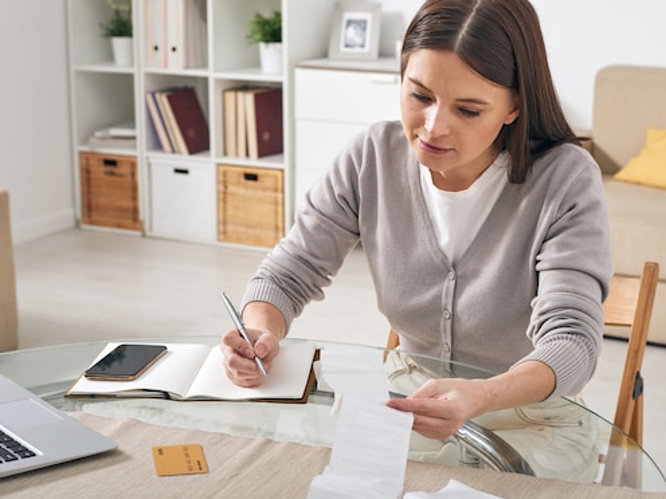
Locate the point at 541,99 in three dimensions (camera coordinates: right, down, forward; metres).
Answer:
(0.30, -0.22, 1.61)

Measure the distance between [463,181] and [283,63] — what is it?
293 cm

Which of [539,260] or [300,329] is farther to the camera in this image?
[300,329]

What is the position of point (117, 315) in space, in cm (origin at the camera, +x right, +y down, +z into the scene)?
(-73, 22, 378)

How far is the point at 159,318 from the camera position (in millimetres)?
3759

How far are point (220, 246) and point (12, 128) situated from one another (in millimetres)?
1013

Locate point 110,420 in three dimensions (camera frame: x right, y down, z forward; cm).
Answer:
(-28, 21, 139)

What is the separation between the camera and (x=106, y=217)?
5.05 metres

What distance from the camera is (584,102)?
4.51 meters

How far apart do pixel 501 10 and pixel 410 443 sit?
0.63 metres

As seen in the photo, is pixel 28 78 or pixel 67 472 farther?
pixel 28 78

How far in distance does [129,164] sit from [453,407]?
3844 millimetres

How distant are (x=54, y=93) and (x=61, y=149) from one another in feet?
0.84

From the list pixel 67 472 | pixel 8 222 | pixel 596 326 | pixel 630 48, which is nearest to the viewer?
pixel 67 472

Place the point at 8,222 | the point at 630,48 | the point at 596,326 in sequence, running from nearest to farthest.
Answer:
the point at 596,326
the point at 8,222
the point at 630,48

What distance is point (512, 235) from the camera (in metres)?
1.68

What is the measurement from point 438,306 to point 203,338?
0.38m

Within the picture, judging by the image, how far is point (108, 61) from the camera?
5.18 meters

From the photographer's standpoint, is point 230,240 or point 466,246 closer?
point 466,246

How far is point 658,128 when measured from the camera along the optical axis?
415cm

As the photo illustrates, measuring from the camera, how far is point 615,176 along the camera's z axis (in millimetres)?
4068

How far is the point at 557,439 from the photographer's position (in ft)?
4.64

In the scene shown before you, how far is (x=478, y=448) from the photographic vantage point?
4.44 feet
